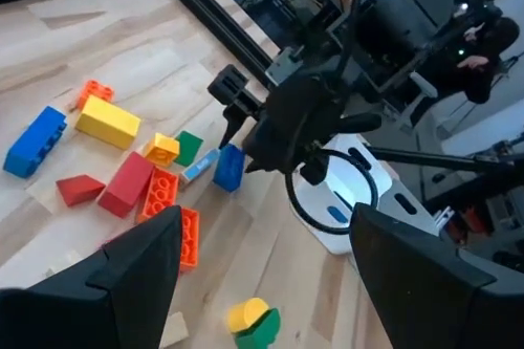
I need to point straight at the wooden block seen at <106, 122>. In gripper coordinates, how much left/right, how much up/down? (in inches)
5.8 inches left, then 1.1 inches down

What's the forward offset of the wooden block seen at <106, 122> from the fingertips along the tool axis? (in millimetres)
About 261 millimetres

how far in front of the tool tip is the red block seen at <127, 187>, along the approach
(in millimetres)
About 214 millimetres

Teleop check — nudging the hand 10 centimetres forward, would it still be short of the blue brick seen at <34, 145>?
Yep

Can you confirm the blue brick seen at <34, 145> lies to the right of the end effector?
Nope

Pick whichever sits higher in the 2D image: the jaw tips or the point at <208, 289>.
The jaw tips

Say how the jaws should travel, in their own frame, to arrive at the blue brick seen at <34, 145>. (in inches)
7.4 inches left, then 1.2 inches down, then 7.4 inches forward

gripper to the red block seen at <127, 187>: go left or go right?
Left

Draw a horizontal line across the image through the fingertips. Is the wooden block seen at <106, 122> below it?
Nope

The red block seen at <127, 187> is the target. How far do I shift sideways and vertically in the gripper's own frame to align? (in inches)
4.6 inches left, then 3.2 inches down

